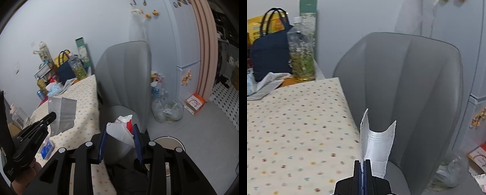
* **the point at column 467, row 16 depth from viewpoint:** 29.3 in
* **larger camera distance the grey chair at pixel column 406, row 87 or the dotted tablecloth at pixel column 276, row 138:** The grey chair
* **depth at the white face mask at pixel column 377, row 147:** 5.0 in
